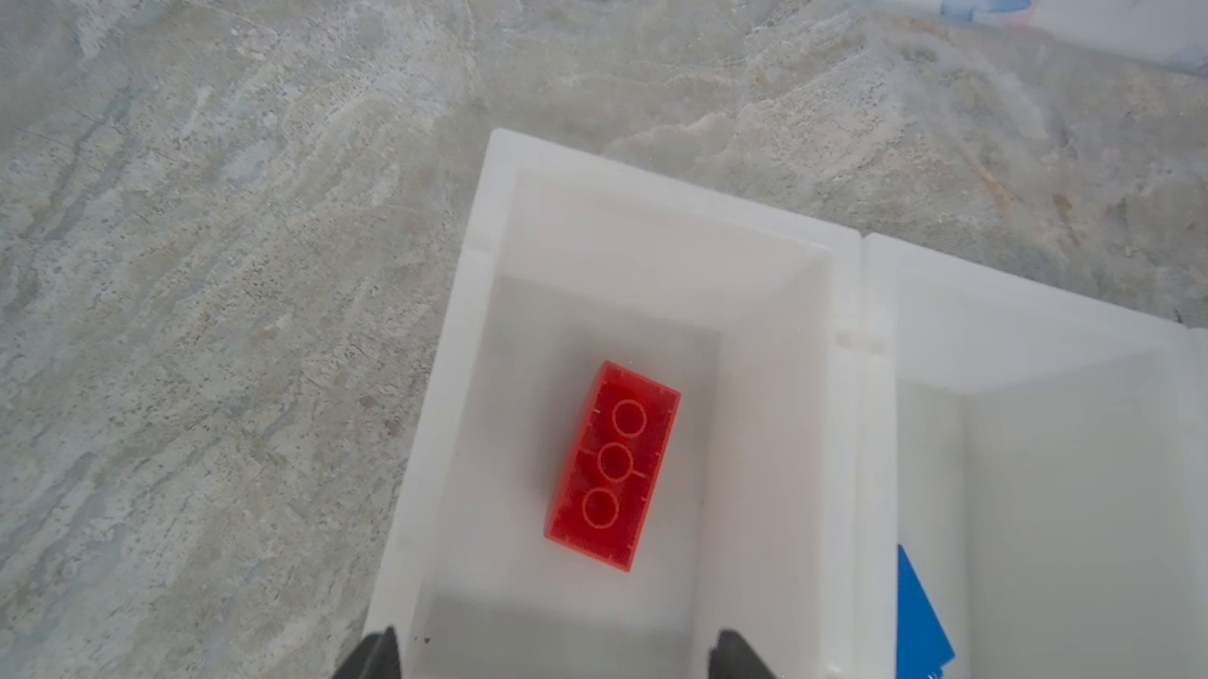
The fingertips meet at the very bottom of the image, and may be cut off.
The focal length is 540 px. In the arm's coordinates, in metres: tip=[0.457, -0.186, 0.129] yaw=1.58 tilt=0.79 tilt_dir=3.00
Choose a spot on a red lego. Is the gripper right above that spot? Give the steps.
Red lego: pixel (600, 507)
Spot straight below the gripper: (502, 598)
Gap right in the image ≈ 0.033 m
Gap up in the image ≈ 0.030 m
Image right, in the arm's axes = (cos(yaw), sin(yaw)) = (cos(1.58), sin(1.58)) = (-0.009, 1.000)
Image up, in the arm's axes = (-sin(yaw), cos(yaw)) = (-1.000, -0.009)
Move = gap right · image right + gap up · image up = 0.033 · (-0.009, 1.000) + 0.030 · (-1.000, -0.009) = (-0.030, 0.033) m
Goal = tip + move = (0.457, -0.186) + (-0.030, 0.033) = (0.427, -0.153) m
Distance to move = √((-0.030)² + 0.033²) = 0.045 m
Lined up (within 0.02 m)? 0.045 ≥ 0.02, so no
